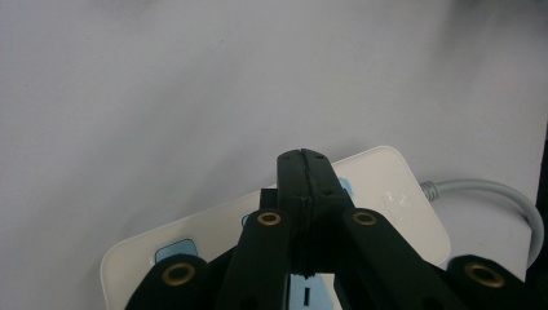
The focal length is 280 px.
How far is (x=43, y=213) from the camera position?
0.154m

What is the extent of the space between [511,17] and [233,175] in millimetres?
314

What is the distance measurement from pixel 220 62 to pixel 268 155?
0.080 meters

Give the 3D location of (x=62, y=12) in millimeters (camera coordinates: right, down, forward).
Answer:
(-153, -104, 201)

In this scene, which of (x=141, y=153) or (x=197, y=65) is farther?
(x=197, y=65)

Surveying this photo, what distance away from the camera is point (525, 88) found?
0.799 feet

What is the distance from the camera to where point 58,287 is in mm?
144

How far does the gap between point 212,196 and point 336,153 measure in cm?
8.8

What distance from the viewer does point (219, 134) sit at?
0.611ft

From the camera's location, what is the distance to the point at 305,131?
0.197m

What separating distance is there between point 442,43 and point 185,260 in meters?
0.282

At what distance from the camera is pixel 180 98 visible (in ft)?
0.627

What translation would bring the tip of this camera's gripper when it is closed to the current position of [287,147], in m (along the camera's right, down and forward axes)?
(-0.001, -0.012, 0.077)

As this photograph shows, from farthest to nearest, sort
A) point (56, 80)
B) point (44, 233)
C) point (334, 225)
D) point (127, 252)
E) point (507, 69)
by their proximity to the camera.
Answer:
1. point (507, 69)
2. point (56, 80)
3. point (44, 233)
4. point (127, 252)
5. point (334, 225)

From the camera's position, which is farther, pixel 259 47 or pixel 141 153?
pixel 259 47

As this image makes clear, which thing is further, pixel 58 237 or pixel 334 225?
pixel 58 237

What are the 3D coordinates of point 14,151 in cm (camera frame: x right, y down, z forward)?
(-15.2, -0.2, 16.4)

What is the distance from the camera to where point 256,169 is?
18.2 cm

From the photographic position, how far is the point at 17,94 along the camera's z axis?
0.175 meters

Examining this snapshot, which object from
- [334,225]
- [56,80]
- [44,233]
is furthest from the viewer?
[56,80]

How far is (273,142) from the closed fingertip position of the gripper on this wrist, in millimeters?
79

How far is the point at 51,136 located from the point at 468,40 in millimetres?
338

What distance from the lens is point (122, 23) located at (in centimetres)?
20.5

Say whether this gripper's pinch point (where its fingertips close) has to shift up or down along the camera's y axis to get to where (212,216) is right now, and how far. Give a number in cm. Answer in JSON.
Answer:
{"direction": "down", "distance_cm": 2.3}

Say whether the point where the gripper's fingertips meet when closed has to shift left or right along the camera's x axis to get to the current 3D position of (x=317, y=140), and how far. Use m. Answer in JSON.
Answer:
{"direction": "right", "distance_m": 0.020}

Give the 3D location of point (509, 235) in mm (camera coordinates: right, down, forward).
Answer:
(162, 55, 192)

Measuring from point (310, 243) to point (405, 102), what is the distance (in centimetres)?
18.1
